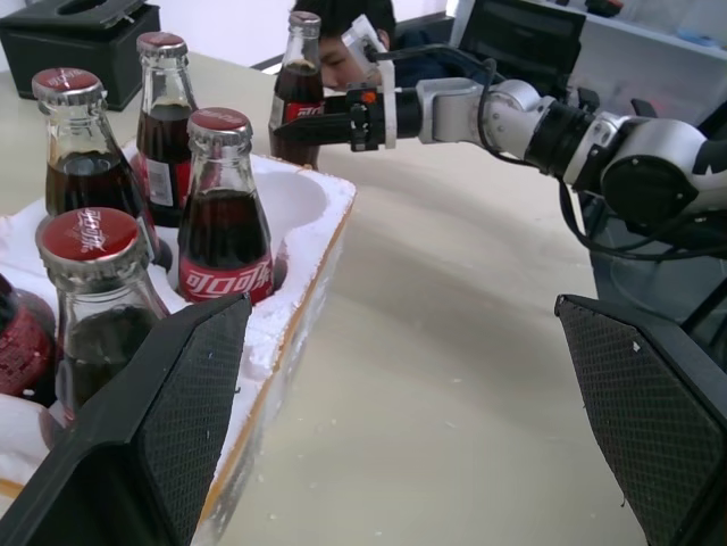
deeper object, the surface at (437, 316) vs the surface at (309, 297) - the surface at (437, 316)
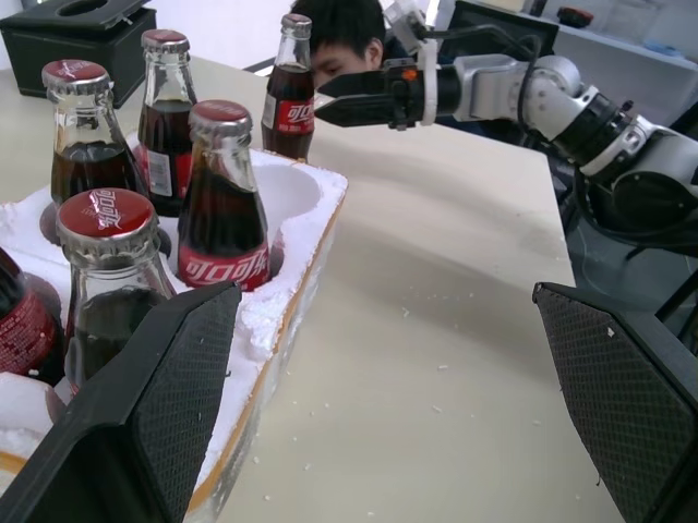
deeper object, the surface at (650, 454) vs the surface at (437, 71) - the surface at (437, 71)
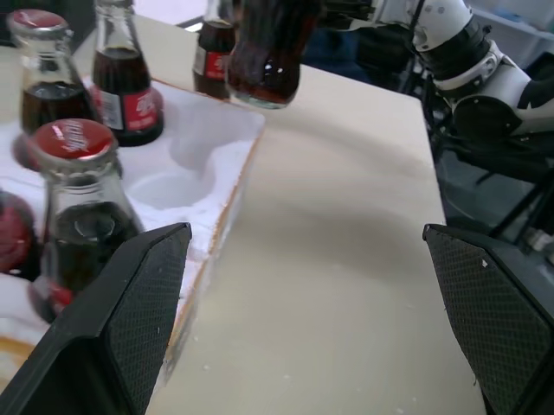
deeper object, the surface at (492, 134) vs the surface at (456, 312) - the surface at (492, 134)
